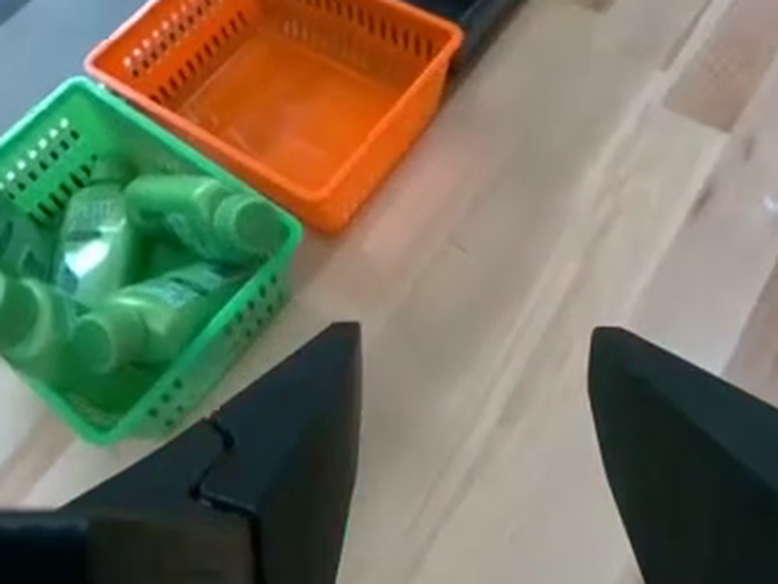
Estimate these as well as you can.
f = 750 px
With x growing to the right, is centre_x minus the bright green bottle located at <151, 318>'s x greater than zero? Yes.
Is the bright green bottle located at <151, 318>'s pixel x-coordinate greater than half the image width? No.
